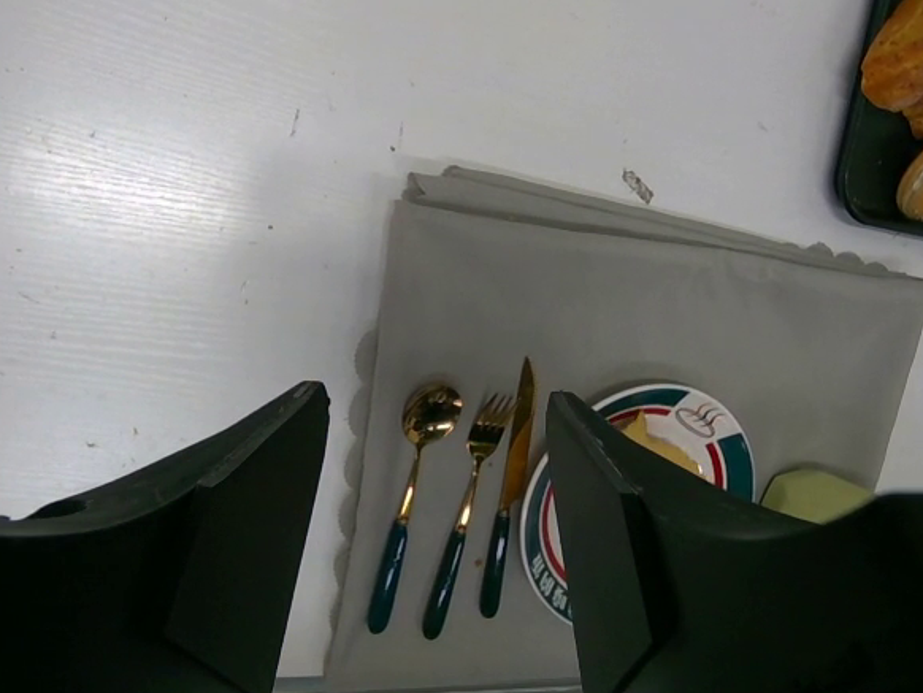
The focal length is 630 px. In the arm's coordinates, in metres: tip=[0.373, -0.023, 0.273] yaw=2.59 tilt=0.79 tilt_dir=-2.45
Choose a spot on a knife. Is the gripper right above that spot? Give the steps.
Knife: at (516, 467)
Going straight down, the gripper lands at: (325, 298)
Gap right in the picture ≈ 0.132 m
Gap up in the picture ≈ -0.124 m
Picture right, in the arm's axes = (cos(yaw), sin(yaw)) = (cos(2.59), sin(2.59)) = (-0.852, 0.524)
Picture up, in the arm's axes = (-sin(yaw), cos(yaw)) = (-0.524, -0.852)
Move = gap right * picture right + gap up * picture up = 0.132 * (-0.852, 0.524) + (-0.124) * (-0.524, -0.852) = (-0.047, 0.175) m
Target = tip + move = (0.373, -0.023) + (-0.047, 0.175) = (0.326, 0.152) m
Distance to move = sqrt((-0.047)^2 + 0.175^2) = 0.181 m
Lined up (within 0.02 m)? 0.181 >= 0.02, so no
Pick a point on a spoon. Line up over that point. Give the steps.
Spoon: at (432, 411)
Going straight down, the gripper lands at: (325, 298)
Gap right in the picture ≈ 0.066 m
Gap up in the picture ≈ -0.075 m
Picture right, in the arm's axes = (cos(yaw), sin(yaw)) = (cos(2.59), sin(2.59)) = (-0.852, 0.524)
Picture up, in the arm's axes = (-sin(yaw), cos(yaw)) = (-0.524, -0.852)
Move = gap right * picture right + gap up * picture up = 0.066 * (-0.852, 0.524) + (-0.075) * (-0.524, -0.852) = (-0.017, 0.098) m
Target = tip + move = (0.373, -0.023) + (-0.017, 0.098) = (0.356, 0.075) m
Distance to move = sqrt((-0.017)^2 + 0.098^2) = 0.099 m
Lined up to begin with (within 0.02 m)? 0.099 >= 0.02, so no
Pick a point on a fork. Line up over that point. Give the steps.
Fork: at (487, 430)
Going straight down, the gripper lands at: (325, 298)
Gap right in the picture ≈ 0.108 m
Gap up in the picture ≈ -0.094 m
Picture right, in the arm's axes = (cos(yaw), sin(yaw)) = (cos(2.59), sin(2.59)) = (-0.852, 0.524)
Picture up, in the arm's axes = (-sin(yaw), cos(yaw)) = (-0.524, -0.852)
Move = gap right * picture right + gap up * picture up = 0.108 * (-0.852, 0.524) + (-0.094) * (-0.524, -0.852) = (-0.043, 0.137) m
Target = tip + move = (0.373, -0.023) + (-0.043, 0.137) = (0.330, 0.114) m
Distance to move = sqrt((-0.043)^2 + 0.137^2) = 0.144 m
Lined up to begin with (within 0.02 m)? 0.144 >= 0.02, so no
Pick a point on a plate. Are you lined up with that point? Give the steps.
Plate: at (685, 417)
Going straight down, the gripper lands at: (325, 298)
Gap right in the picture ≈ 0.266 m
Gap up in the picture ≈ -0.096 m
Picture right, in the arm's axes = (cos(yaw), sin(yaw)) = (cos(2.59), sin(2.59)) = (-0.852, 0.524)
Picture up, in the arm's axes = (-sin(yaw), cos(yaw)) = (-0.524, -0.852)
Move = gap right * picture right + gap up * picture up = 0.266 * (-0.852, 0.524) + (-0.096) * (-0.524, -0.852) = (-0.176, 0.221) m
Target = tip + move = (0.373, -0.023) + (-0.176, 0.221) = (0.197, 0.198) m
Distance to move = sqrt((-0.176)^2 + 0.221^2) = 0.283 m
Lined up (within 0.02 m)? 0.283 >= 0.02, so no
